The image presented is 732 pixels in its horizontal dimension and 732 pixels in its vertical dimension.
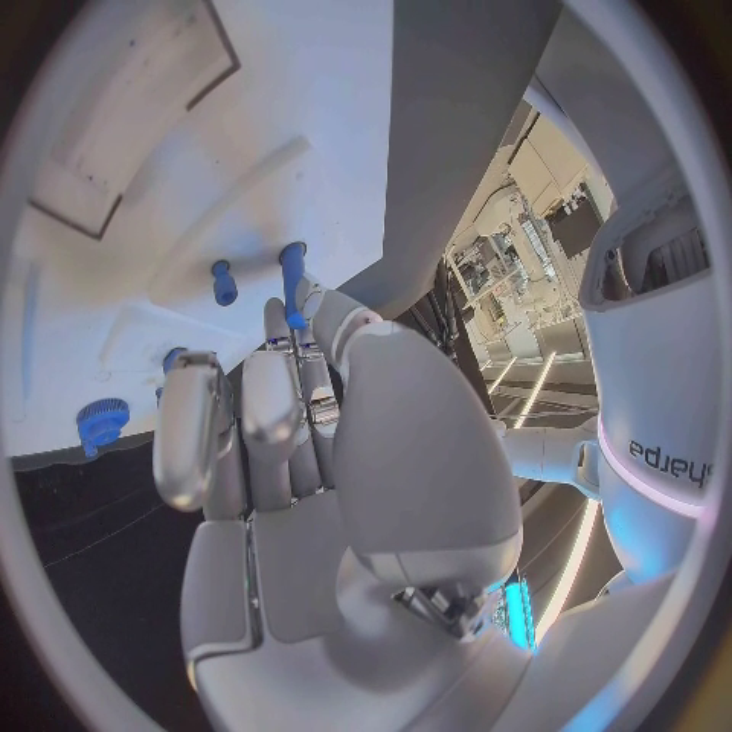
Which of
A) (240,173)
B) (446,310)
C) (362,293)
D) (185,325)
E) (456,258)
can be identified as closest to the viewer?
(240,173)

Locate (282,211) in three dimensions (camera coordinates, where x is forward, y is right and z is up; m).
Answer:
(0.102, -0.044, 0.072)

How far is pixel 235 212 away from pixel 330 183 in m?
0.057

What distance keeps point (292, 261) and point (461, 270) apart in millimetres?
3473

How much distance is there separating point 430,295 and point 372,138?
65.3cm

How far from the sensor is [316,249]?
6.03 inches

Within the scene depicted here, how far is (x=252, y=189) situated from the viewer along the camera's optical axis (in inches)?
3.11

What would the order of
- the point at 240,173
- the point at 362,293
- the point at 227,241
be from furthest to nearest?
the point at 362,293, the point at 227,241, the point at 240,173

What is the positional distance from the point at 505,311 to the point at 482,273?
2.525 feet

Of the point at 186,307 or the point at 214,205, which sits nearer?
the point at 214,205

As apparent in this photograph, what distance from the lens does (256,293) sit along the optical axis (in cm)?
14.9

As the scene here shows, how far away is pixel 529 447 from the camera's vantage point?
1.058 feet

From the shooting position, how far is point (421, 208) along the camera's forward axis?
7.31 inches

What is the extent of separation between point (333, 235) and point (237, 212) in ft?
0.269

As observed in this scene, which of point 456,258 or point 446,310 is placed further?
point 456,258

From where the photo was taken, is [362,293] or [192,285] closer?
[192,285]

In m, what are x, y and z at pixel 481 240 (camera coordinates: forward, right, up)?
(2.800, 2.010, 1.661)

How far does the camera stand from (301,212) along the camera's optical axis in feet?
0.368

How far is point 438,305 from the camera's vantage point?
0.675m

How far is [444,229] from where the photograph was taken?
260mm

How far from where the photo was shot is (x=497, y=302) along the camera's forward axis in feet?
10.026

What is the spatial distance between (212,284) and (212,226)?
0.039 m

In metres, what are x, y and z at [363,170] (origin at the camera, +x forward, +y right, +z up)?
(0.109, 0.003, 0.100)
